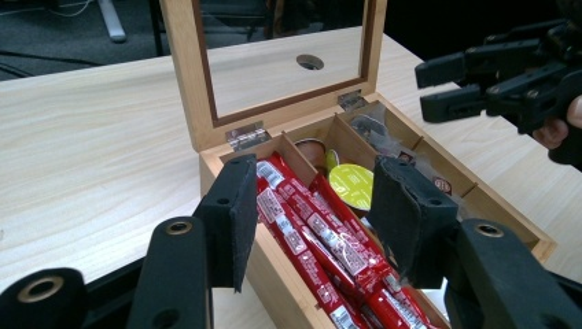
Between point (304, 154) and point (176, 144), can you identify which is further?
point (176, 144)

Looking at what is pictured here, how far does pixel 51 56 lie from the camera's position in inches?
52.23

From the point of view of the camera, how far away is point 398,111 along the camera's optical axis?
34.2 cm

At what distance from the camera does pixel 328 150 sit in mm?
328

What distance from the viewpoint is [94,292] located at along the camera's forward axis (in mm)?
60

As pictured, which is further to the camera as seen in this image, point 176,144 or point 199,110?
point 176,144

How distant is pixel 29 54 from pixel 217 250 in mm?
1757

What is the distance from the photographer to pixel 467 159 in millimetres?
429

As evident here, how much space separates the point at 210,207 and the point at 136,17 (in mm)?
2006

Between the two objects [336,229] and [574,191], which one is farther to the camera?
[574,191]

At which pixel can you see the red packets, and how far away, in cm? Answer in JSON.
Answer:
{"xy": [323, 240], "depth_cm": 21.7}

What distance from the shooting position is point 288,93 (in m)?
0.291

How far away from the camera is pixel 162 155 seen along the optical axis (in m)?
0.329

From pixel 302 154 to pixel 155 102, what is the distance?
0.710ft

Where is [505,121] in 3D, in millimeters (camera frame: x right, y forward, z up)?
(380, 518, 75)

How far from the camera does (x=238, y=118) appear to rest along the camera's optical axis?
0.261m

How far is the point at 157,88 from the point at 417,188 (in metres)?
0.397

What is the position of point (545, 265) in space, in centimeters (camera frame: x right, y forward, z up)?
(29.4, 33.8, -11.7)
